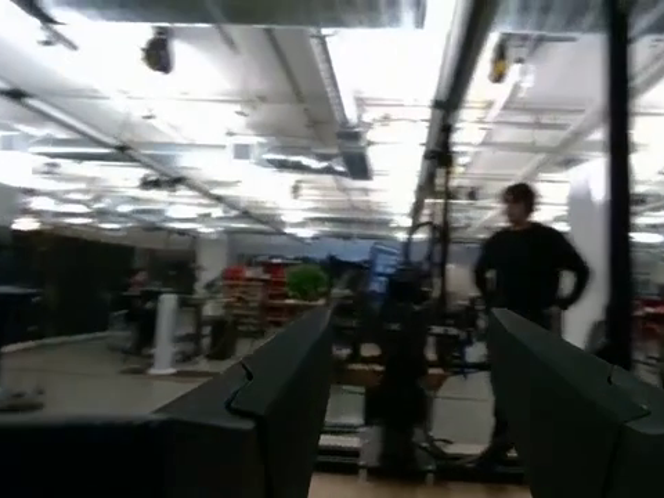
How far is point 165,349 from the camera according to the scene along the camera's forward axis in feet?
17.02

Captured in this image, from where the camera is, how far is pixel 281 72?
3.76 metres

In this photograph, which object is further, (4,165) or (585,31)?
(4,165)

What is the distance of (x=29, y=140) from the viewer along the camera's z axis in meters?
5.09

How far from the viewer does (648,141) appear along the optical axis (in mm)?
4006

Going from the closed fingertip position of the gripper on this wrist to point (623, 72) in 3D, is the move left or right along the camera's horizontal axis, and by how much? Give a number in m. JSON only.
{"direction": "right", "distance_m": 0.463}

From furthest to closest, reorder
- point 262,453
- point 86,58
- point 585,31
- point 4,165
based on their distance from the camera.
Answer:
point 4,165
point 86,58
point 585,31
point 262,453

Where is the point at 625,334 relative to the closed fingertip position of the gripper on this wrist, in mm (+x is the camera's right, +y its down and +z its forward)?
(462, 120, 578)

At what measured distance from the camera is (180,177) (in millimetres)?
5521

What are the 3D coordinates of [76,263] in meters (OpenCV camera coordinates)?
(-2.927, 0.171, 5.467)

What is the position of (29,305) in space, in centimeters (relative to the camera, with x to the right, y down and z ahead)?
(-241.3, 45.3, 383.1)

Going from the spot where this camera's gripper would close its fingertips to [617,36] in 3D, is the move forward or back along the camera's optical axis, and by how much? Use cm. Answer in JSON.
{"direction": "forward", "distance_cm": 59.5}

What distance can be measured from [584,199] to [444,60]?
97.66 inches

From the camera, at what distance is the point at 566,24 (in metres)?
2.42

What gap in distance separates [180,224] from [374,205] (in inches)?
93.83

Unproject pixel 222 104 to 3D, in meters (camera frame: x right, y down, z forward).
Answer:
(-1.009, -1.343, 4.293)

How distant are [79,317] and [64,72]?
279.1 centimetres

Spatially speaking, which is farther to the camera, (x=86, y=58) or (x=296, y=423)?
(x=86, y=58)

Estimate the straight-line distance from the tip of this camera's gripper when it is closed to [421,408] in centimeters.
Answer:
70.2

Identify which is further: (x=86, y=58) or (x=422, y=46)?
(x=86, y=58)

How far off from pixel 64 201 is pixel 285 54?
11.267 ft

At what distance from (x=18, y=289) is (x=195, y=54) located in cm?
228.3

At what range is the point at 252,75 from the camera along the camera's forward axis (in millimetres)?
3823

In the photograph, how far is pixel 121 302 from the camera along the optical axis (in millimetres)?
5597

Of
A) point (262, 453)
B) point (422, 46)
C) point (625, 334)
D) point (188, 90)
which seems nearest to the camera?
point (262, 453)

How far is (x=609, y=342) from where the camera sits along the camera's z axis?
27.58 inches

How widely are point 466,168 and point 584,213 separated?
4.644 feet
